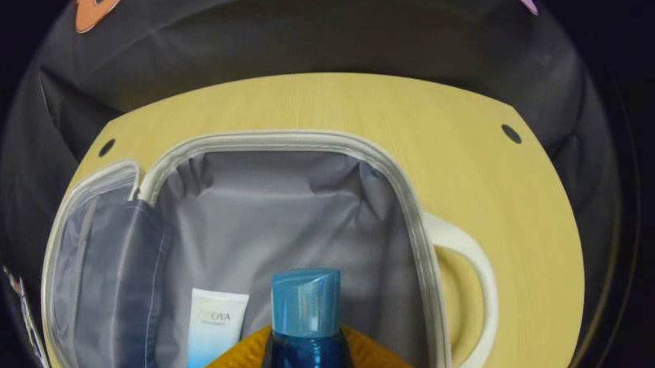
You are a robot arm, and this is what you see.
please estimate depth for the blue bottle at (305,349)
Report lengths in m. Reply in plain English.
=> Approximately 0.096 m.
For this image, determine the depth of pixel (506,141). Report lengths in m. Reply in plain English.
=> Approximately 0.339 m.
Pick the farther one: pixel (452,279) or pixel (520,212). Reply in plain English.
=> Pixel (520,212) is further away.
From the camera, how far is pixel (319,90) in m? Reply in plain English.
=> 0.403 m.
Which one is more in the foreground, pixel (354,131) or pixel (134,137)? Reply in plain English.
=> Pixel (354,131) is closer to the camera.
